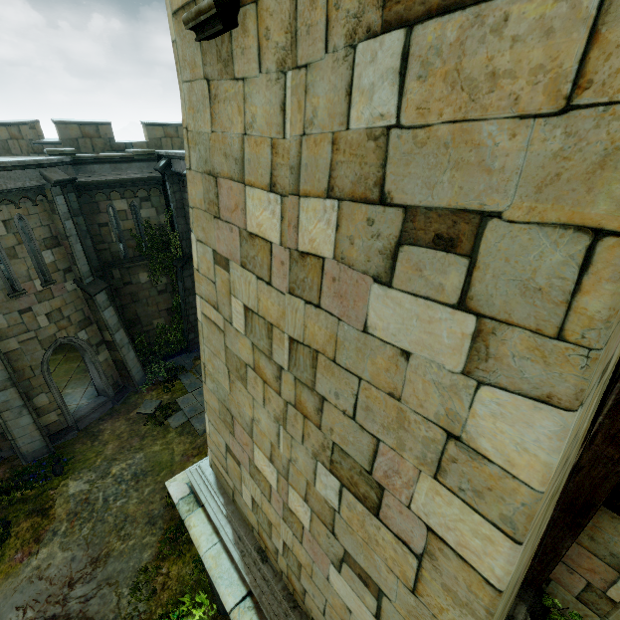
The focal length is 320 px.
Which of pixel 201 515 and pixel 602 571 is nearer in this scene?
pixel 602 571

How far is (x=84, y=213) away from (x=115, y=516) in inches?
458

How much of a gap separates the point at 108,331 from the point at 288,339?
14386 mm

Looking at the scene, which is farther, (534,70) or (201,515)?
(201,515)

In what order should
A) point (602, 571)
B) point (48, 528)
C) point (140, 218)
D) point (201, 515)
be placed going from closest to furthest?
point (602, 571)
point (201, 515)
point (48, 528)
point (140, 218)

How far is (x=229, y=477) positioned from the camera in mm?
4960

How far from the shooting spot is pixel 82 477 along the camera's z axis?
11612 mm

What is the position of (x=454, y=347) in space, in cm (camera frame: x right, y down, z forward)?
(70, 19, 156)

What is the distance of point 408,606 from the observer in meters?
2.33

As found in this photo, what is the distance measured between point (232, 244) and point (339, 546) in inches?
116

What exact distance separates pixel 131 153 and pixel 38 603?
51.2 ft

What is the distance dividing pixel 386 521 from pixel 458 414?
120 centimetres

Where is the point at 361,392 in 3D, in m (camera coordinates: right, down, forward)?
(0.35, 0.56, 2.14)

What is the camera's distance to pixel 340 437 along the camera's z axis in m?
2.45

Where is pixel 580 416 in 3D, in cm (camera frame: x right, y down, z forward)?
(127, 50, 150)

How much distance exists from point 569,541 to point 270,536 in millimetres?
3534

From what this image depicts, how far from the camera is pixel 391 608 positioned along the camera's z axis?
2.49 m

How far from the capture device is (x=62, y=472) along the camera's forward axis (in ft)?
38.3

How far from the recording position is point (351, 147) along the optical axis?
1.73 meters

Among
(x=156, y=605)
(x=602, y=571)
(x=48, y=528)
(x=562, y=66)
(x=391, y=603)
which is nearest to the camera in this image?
(x=562, y=66)

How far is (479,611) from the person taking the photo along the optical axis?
1.84 m

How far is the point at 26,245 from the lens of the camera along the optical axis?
36.5 ft

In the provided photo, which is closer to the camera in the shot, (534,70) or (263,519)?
(534,70)
